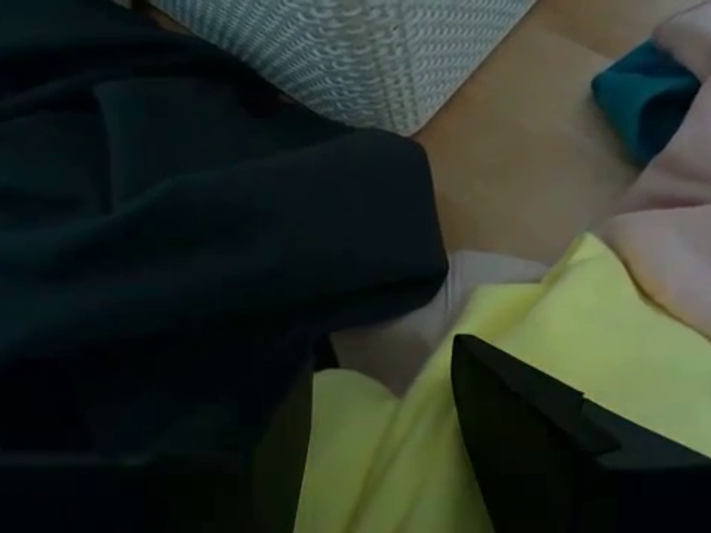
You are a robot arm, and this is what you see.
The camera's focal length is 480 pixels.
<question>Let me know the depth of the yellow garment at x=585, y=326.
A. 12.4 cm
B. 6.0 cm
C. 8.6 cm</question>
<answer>A.</answer>
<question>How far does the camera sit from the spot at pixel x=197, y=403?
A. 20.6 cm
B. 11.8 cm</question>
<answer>B.</answer>
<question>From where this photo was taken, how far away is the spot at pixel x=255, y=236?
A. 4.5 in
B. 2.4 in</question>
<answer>A.</answer>
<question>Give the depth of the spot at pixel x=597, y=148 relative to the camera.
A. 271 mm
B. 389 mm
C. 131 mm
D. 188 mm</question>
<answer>D.</answer>
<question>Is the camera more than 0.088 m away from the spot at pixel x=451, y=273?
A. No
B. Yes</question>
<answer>B.</answer>
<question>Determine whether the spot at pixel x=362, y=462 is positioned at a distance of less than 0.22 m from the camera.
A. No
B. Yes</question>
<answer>B.</answer>
